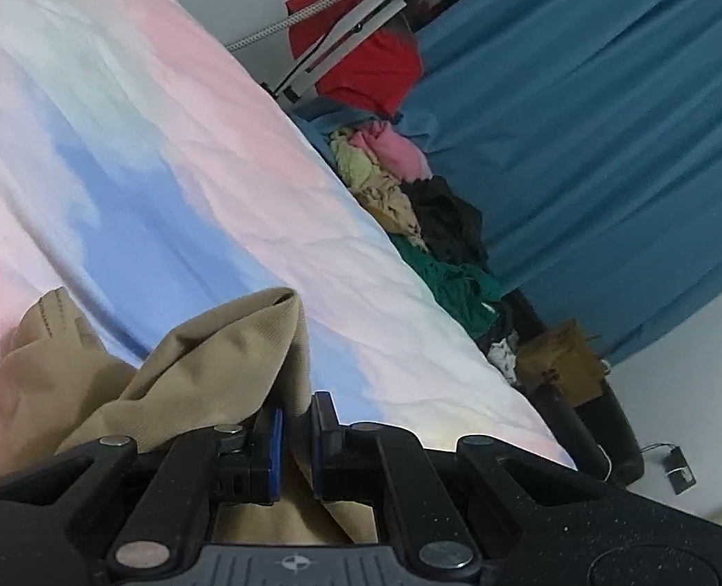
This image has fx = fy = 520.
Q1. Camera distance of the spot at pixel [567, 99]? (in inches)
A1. 63.2 in from the camera.

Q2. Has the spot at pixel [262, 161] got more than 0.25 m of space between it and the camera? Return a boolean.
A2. True

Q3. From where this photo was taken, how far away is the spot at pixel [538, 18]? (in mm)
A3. 1427 mm from the camera.

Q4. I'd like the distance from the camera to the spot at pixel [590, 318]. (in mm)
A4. About 2023 mm from the camera.

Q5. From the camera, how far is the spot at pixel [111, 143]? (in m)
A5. Looks like 0.331 m.

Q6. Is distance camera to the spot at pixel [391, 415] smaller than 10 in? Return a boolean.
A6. False

